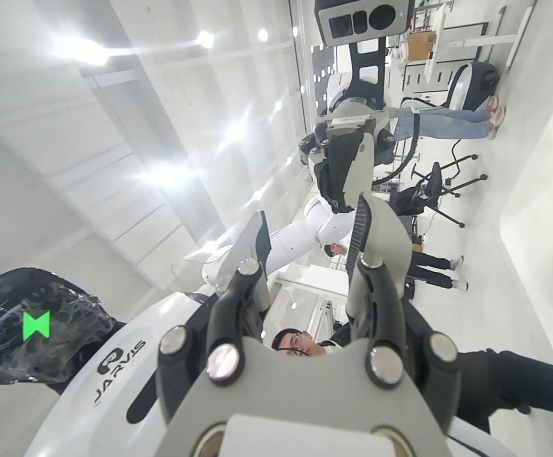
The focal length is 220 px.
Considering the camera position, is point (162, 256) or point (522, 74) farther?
point (162, 256)

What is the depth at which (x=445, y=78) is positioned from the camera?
2.344m

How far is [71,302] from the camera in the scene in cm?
49.8

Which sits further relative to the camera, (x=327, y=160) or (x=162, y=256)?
(x=162, y=256)

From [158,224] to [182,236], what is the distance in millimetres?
456

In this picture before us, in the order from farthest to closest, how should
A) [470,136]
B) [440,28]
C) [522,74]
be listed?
[470,136] > [440,28] > [522,74]

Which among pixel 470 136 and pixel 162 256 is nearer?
pixel 470 136

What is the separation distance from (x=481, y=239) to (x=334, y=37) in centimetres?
251.0

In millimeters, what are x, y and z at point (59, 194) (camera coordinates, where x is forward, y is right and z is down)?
(3231, -2796, -478)

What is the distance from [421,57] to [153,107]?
3804 millimetres

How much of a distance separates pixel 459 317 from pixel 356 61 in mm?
2883

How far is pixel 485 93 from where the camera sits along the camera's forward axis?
170.1cm

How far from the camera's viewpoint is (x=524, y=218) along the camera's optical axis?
0.951ft

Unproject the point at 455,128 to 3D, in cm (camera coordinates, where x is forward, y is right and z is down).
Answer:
(182.0, 180.0, -100.1)

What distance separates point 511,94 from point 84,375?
9.412ft

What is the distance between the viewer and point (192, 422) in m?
0.056

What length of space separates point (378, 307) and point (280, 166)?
5684 mm

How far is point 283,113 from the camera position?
5.208 meters

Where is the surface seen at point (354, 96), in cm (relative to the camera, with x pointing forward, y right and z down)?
(21.0, 8.5, -14.4)

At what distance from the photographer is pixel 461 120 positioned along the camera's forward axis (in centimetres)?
177.0

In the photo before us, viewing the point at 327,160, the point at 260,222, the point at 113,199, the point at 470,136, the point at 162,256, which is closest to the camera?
the point at 260,222

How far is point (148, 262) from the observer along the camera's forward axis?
407.7 cm

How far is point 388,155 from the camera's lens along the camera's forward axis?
0.165m
